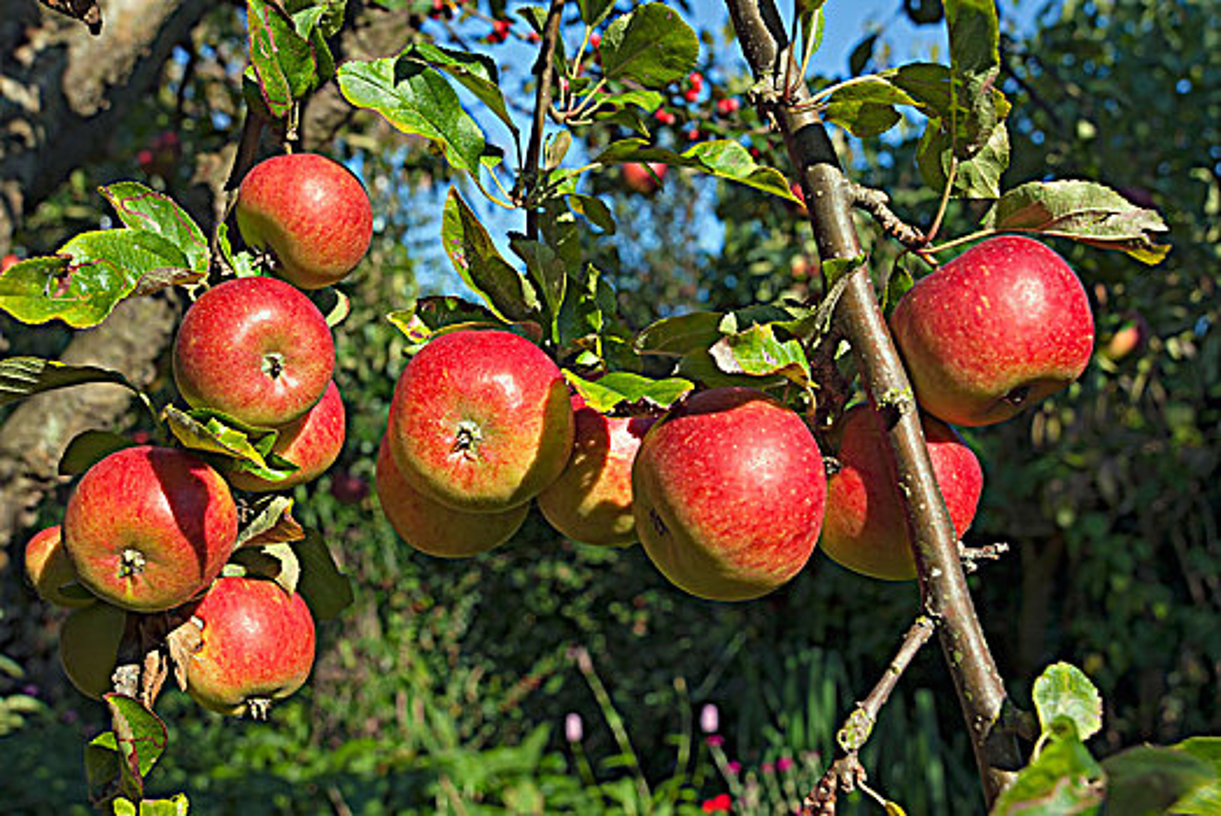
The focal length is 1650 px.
The ripe red apple @ [728, 495] lies at roughly 60.8 cm from the camera.
The twig @ [886, 215] lies at roughly 61.5 cm from the camera.
The green leaf @ [707, 162] lies at roughly 61.0 cm from the camera.
